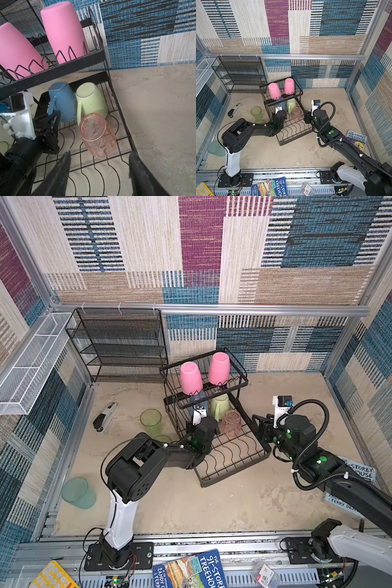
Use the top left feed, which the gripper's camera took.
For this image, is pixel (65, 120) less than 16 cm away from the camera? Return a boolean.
False

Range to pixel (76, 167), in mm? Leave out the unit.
305

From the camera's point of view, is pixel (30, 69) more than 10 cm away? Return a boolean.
True

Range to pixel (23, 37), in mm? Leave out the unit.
230

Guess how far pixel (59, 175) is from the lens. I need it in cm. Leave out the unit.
7.4

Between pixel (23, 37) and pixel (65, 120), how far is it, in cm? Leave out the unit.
23.0

